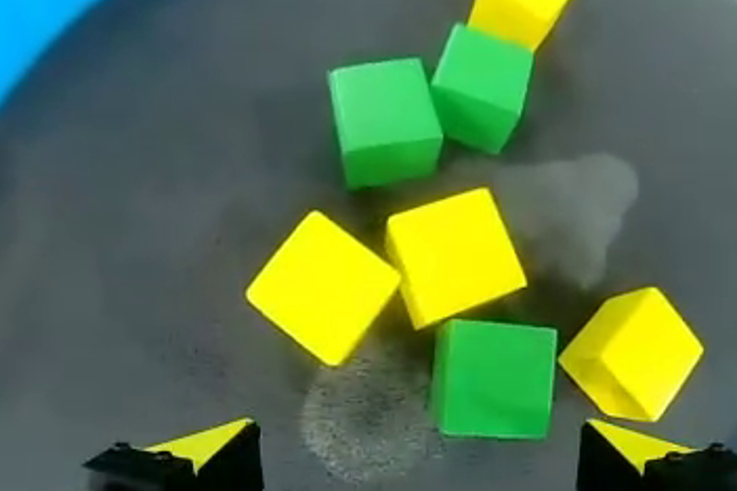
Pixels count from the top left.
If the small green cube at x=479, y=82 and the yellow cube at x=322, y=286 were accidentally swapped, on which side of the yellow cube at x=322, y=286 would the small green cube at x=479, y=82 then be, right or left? left
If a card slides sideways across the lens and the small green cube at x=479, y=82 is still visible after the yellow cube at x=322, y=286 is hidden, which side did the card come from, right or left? left
